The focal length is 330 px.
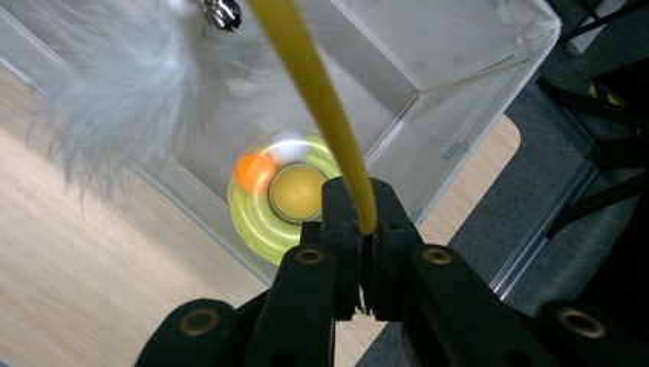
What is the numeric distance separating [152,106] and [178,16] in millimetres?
101

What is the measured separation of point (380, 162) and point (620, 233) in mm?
1410

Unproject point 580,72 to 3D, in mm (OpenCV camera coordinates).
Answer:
(985, -428, 1258)

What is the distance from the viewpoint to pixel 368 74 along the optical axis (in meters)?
0.415

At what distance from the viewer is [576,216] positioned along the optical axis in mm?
1171

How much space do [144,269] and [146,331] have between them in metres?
0.069

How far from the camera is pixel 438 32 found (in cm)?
33.5

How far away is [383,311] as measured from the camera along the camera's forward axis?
83mm

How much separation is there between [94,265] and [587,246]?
1.537 meters

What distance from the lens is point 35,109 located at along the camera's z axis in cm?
34.9

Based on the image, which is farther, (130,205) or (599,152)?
(599,152)

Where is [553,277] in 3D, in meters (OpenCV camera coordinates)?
(0.851, 0.345, 1.218)

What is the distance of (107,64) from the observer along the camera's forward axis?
0.362m

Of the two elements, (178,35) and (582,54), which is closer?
(178,35)

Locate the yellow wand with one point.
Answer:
(317, 84)

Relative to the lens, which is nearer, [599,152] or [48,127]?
[48,127]

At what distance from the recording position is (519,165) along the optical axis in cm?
119.9

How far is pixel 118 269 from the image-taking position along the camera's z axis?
36.4 centimetres
